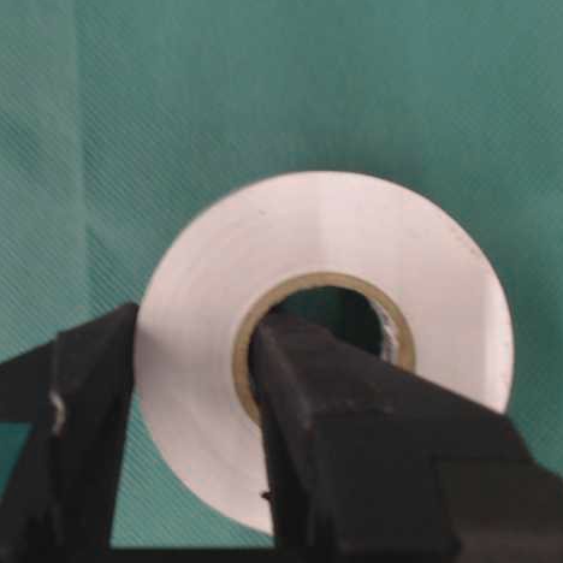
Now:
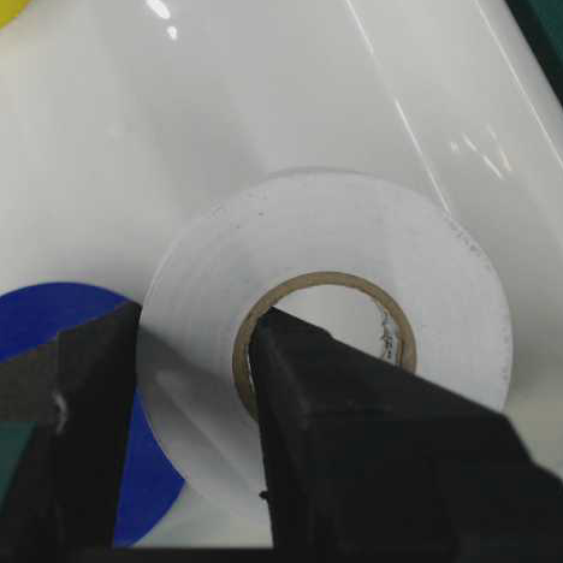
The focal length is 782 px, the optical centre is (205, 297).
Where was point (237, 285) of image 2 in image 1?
moved
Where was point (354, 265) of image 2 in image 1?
moved
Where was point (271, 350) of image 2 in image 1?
on the gripper
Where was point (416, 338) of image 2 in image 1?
moved
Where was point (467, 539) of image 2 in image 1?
on the gripper
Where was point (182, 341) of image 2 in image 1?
moved
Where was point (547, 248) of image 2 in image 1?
out of view
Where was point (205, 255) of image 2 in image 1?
moved
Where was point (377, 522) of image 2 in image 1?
on the gripper
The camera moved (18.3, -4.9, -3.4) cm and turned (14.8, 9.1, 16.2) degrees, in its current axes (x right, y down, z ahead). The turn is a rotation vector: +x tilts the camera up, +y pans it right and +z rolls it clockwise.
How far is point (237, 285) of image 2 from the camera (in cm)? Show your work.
Same point in image 1: it moved, so can't triangulate
Depth by eye ≈ 15.2 cm
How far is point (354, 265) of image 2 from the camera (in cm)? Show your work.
Same point in image 1: it moved, so can't triangulate
Depth by eye ≈ 15.1 cm
